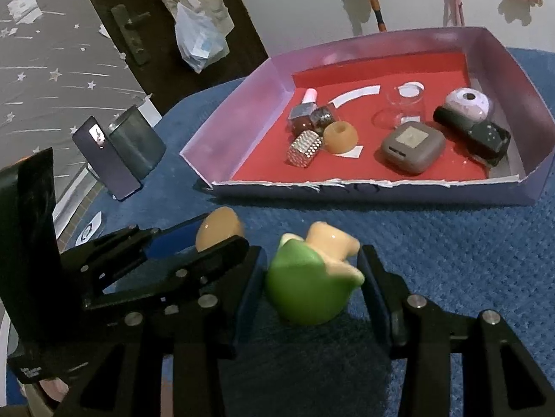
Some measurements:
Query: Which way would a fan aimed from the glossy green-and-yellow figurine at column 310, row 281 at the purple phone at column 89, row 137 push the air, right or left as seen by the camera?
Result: left
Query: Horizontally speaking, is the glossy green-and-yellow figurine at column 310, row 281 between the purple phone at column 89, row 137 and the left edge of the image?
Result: no
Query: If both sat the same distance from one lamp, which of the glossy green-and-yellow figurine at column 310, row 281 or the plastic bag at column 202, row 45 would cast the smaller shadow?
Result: the glossy green-and-yellow figurine
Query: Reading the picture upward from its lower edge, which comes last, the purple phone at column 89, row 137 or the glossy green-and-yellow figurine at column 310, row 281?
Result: the purple phone
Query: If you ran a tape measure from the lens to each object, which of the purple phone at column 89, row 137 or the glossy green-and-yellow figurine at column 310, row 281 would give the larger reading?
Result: the purple phone
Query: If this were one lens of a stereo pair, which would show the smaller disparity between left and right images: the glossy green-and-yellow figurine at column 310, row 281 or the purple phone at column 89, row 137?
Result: the purple phone
